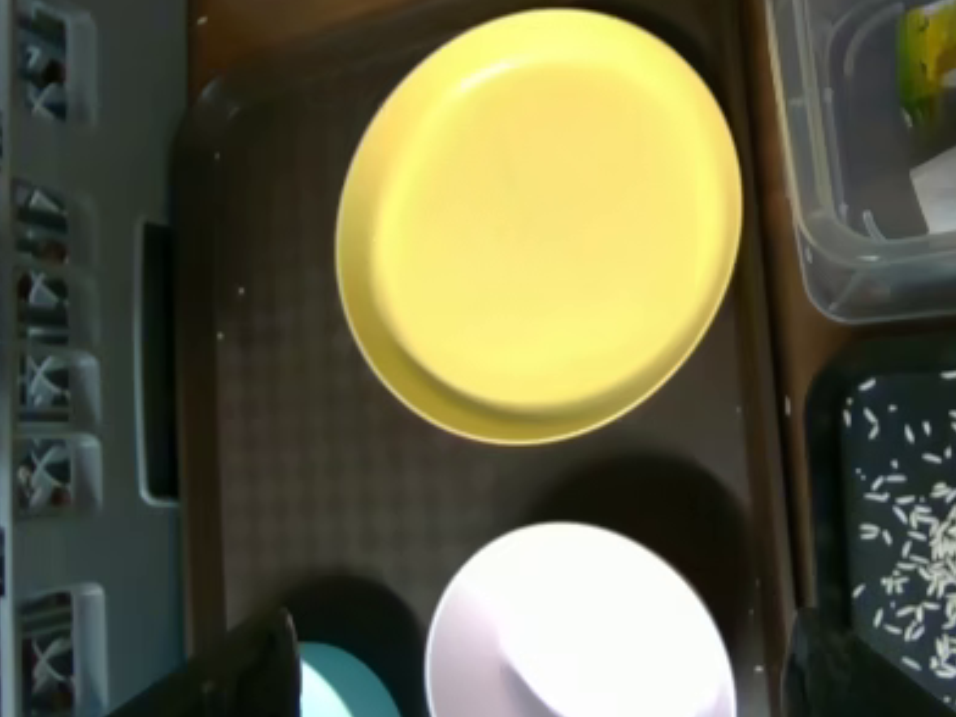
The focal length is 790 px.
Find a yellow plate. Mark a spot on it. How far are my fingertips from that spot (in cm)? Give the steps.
Where the fingertips would meet: pixel (530, 677), depth ≈ 9.5 cm
Yellow plate: pixel (542, 203), depth ≈ 35.1 cm
Forward = object depth − fingertip depth = 35.1 − 9.5 = 25.6 cm
Right of the fingertips ≈ 0.5 cm
Down from the fingertips ≈ -11.6 cm
Total distance = √(forward² + right² + down²) = √(25.6² + 0.5² + (-11.6)²) = 28.1 cm
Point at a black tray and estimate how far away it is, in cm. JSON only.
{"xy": [330, 486], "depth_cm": 39.0}
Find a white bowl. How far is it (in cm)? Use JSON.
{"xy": [579, 674], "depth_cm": 32.8}
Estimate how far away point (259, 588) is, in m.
0.404
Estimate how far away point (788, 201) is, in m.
0.309
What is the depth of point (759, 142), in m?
0.315
